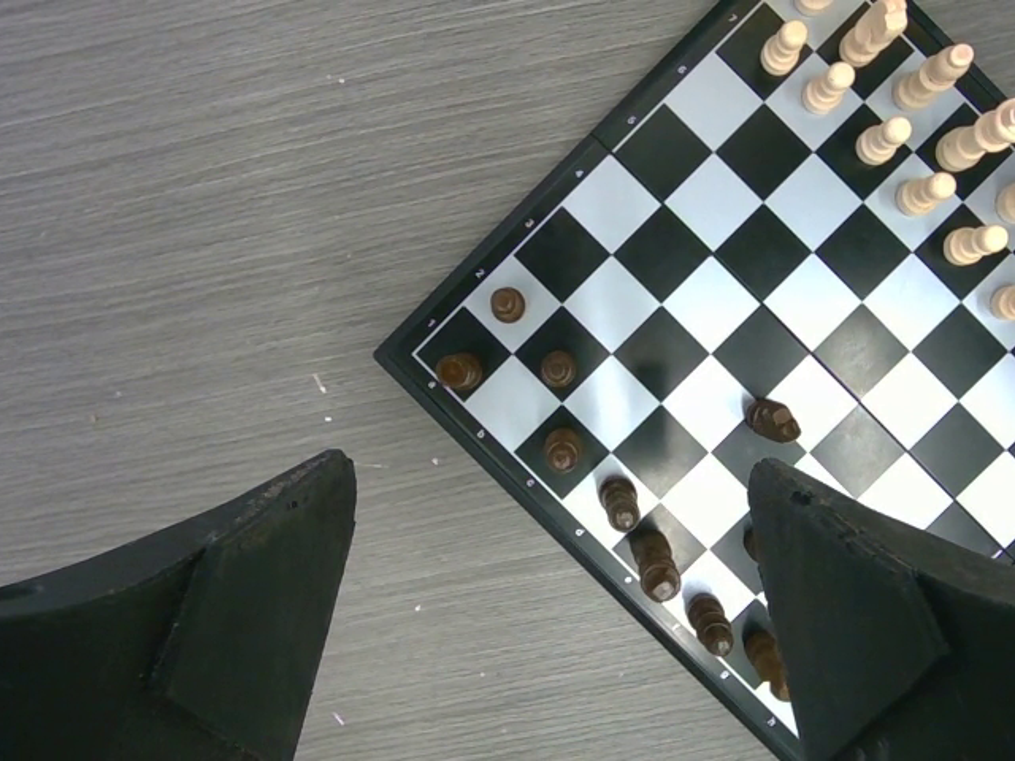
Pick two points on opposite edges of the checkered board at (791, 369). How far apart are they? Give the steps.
Real size ≈ 26.6 cm
Endpoints: (592, 570), (1011, 150)
Size in pixels = √((1011 − 592)² + (570 − 150)²) = 593 px
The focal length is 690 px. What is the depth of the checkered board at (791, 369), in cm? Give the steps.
Distance = focal length × real size ÷ size in pixels = 690 × 26.6 ÷ 593 = 31.0 cm
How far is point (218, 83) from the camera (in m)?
0.325
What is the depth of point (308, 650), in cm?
12.0
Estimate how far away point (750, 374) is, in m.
0.309
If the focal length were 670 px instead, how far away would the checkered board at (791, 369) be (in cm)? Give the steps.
Distance = focal length × real size ÷ size in pixels = 670 × 26.6 ÷ 593 = 30.1 cm
